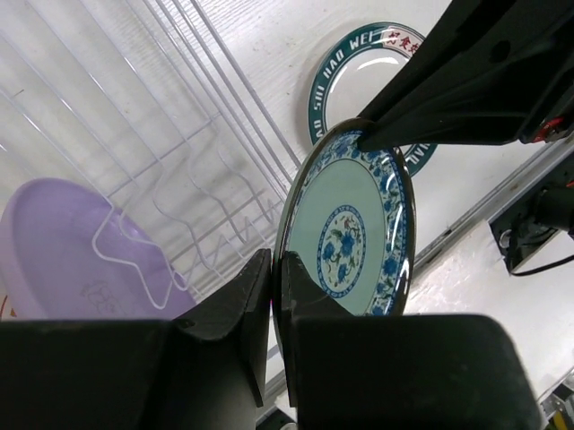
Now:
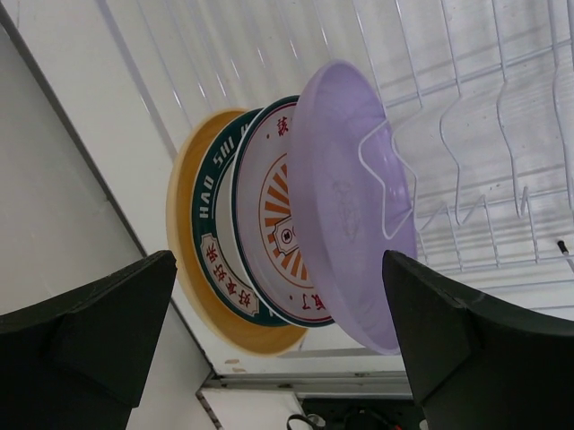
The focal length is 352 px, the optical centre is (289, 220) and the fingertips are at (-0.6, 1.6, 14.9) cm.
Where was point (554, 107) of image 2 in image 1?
[224, 164]
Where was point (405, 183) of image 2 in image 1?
[159, 251]
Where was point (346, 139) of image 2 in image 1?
[80, 239]
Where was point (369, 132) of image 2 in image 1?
[99, 225]
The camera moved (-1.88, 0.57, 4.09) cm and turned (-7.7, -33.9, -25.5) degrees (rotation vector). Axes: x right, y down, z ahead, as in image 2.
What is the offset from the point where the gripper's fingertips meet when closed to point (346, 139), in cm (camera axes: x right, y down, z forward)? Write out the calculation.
In image 1: (80, 239)
Lens distortion: too large to triangulate
Depth by eye ~ 24.3 cm
Right of the camera = (x - centre x) * depth / focal length = (346 - 289) * 24.3 / 352 = 3.9 cm
Down from the camera = (y - centre y) * depth / focal length = (139 - 220) * 24.3 / 352 = -5.6 cm
Offset = (right, down, depth) - fingertips = (3.9, -5.6, 24.3) - (-0.6, 1.6, 14.9) = (4.5, -7.2, 9.4) cm
Between the fingers? no
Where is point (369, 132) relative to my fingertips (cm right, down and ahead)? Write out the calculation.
In image 1: (99, 225)
Lens distortion: small, but there's too little parallax to triangulate reliably
Depth by eye ~ 27.7 cm
Right of the camera = (x - centre x) * depth / focal length = (369 - 289) * 27.7 / 352 = 6.3 cm
Down from the camera = (y - centre y) * depth / focal length = (132 - 220) * 27.7 / 352 = -6.9 cm
Offset = (right, down, depth) - fingertips = (6.3, -6.9, 27.7) - (-0.6, 1.6, 14.9) = (6.9, -8.5, 12.8) cm
Between the fingers? no
